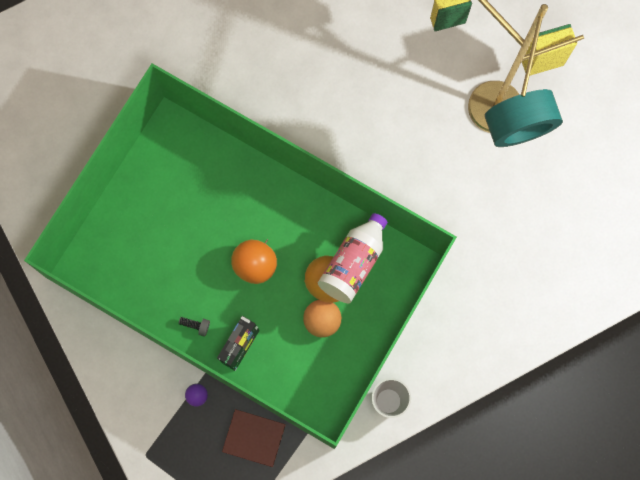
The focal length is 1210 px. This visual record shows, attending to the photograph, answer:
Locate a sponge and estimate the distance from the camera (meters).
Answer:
[449, 13], 1.943 meters

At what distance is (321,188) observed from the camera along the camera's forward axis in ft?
7.243

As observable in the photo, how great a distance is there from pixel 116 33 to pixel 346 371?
76.2 centimetres

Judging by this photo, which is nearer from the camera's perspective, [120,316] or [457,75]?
[120,316]

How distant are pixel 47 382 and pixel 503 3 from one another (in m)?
1.430

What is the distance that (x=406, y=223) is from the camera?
2110mm

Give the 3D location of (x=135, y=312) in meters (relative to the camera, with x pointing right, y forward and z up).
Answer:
(-0.329, 2.160, -0.129)

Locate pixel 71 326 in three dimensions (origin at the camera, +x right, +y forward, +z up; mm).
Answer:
(-442, 2157, -154)

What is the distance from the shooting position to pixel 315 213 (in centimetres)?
219.8

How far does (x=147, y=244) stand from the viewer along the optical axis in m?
2.184

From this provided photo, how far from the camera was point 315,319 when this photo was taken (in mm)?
2096

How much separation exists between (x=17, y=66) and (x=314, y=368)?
30.99 inches

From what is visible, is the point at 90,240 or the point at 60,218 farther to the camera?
the point at 90,240

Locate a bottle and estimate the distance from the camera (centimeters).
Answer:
(353, 260), 200.9 centimeters

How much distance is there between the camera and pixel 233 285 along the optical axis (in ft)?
7.122

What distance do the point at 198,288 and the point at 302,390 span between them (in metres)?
0.260

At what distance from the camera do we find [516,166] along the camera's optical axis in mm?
2222

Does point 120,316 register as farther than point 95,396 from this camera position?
No

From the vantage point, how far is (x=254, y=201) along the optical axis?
2.202 m
